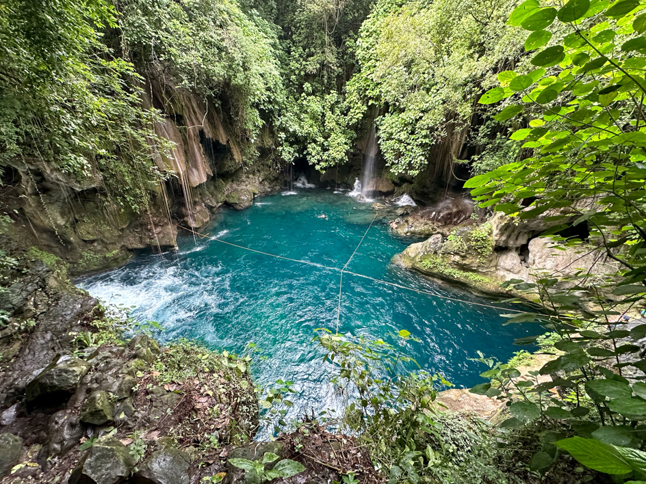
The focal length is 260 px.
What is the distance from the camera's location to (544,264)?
5.66 m

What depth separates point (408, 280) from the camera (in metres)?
6.86

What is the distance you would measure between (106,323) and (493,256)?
7947 millimetres

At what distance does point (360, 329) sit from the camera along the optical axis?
5.26 m

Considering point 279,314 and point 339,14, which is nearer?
point 279,314

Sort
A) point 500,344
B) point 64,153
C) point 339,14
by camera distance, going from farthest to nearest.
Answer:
1. point 339,14
2. point 500,344
3. point 64,153

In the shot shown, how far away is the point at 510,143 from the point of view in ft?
21.5

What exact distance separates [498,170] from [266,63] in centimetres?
1026

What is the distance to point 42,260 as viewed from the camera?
4446mm

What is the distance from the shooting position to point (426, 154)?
29.8 feet

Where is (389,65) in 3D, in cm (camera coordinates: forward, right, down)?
(906, 239, -631)

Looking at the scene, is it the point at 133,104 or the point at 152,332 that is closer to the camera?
the point at 152,332

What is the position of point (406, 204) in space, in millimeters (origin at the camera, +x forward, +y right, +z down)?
(11956, 3937, -1754)

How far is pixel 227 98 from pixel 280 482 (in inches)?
391

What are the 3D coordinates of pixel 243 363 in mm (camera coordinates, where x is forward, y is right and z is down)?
(2872, -875, 1347)

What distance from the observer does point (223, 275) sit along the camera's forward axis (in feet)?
22.5

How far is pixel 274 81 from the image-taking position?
32.1ft

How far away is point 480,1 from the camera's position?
6.52m

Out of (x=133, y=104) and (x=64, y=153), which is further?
(x=133, y=104)

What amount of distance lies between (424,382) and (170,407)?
2466 mm

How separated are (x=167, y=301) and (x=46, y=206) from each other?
9.60 feet

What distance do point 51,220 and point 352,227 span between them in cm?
827

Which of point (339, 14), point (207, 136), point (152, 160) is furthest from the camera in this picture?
point (339, 14)
